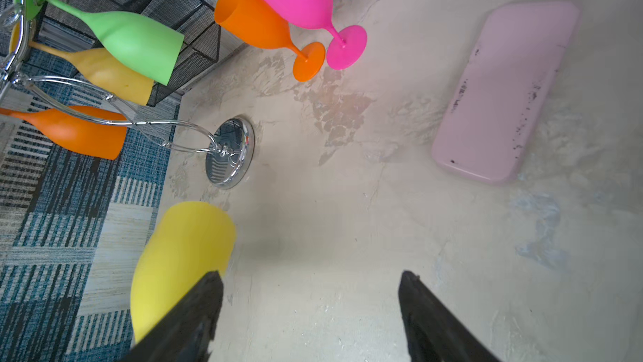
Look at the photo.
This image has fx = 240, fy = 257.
- Is the gripper going to be short of the pink case at (504, 90) even after moving 92 mm in the direction it points? True or false?
- true
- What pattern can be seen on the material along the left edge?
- It has a woven look with bands of blue, white and dark threads.
- Vertically, in the gripper's view, how far is the pink case at (504, 90) from the jaws' center line? Tell me briefly.
- 37 mm up.
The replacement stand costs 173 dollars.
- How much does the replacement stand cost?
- The replacement stand costs 173 dollars.
- Is the tool tip left of the pink case at (504, 90)? True or false?
- true
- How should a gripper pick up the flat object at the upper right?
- Grip it gently across its narrower sides and lift it straight up.
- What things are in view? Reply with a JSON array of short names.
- ["green stemmed cup", "yellow stemmed cup", "orange stemmed cups", "pink stemmed cup", "shiny metal stand", "black wire rack", "yellow rounded object", "flat pink rounded rectangle", "blue and white woven material", "pale worn surface", "black gripper fingers"]
